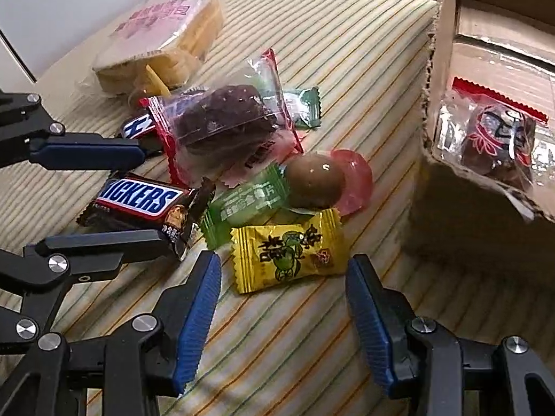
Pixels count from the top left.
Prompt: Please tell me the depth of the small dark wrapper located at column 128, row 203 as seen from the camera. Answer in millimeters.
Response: 141

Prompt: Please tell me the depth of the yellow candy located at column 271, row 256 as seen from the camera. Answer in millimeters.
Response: 131

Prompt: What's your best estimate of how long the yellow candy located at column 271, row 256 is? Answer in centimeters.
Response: 4.6

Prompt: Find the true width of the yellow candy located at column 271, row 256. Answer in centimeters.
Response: 2.3

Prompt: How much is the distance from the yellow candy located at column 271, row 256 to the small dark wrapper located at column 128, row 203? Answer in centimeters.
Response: 7.0

